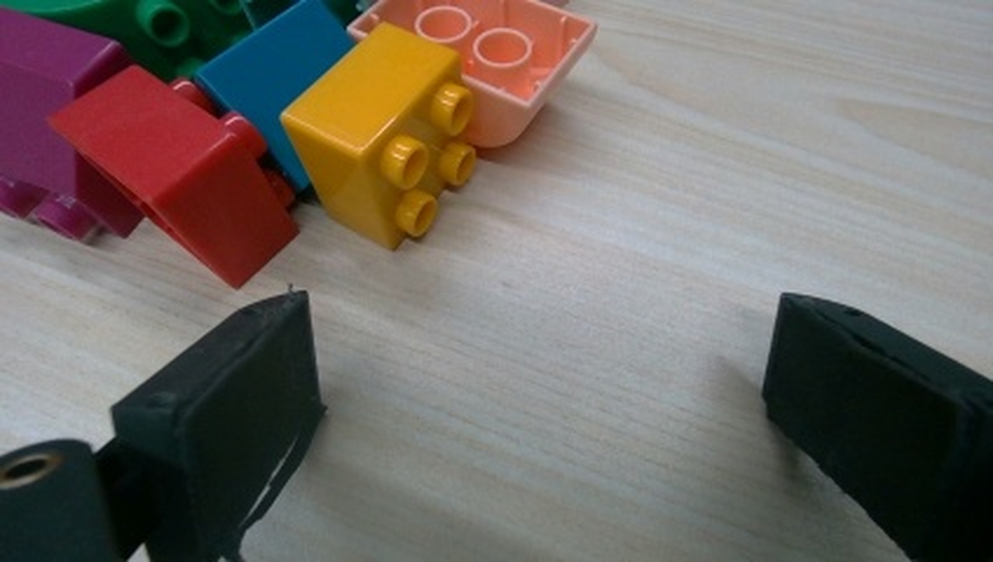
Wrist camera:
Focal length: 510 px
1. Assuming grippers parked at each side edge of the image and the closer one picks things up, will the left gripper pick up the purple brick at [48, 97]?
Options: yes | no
yes
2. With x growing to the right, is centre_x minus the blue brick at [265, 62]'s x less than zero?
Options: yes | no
no
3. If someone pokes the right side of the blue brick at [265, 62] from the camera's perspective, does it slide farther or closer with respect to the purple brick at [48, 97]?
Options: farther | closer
closer
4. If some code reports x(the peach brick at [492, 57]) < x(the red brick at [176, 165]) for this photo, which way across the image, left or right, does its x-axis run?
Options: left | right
left
